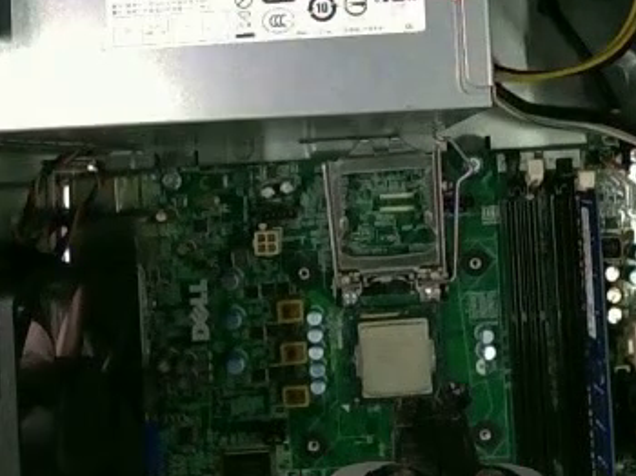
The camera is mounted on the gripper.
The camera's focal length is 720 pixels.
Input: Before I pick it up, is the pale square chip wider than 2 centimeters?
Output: yes
